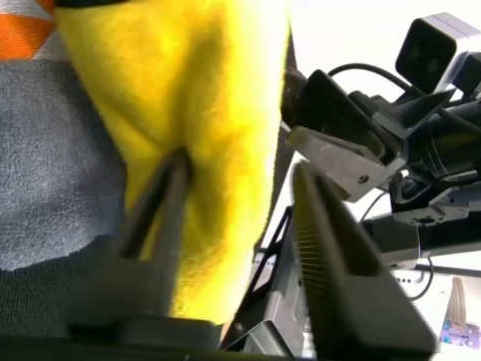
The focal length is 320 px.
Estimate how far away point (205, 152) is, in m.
0.119
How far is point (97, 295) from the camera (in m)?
0.072
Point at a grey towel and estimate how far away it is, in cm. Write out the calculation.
Location: (49, 165)
Edges: (35, 61), (61, 256)
Size in the image = sqrt((61 - 35)^2 + (256 - 61)^2) = 197 px
Actual size: about 8.9 cm
Distance from the camera = focal length * actual size / size in the image = 320 * 8.9 / 197 = 14.5 cm
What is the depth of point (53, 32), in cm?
13.1
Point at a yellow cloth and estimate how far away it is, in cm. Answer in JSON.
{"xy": [178, 59], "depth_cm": 11.3}
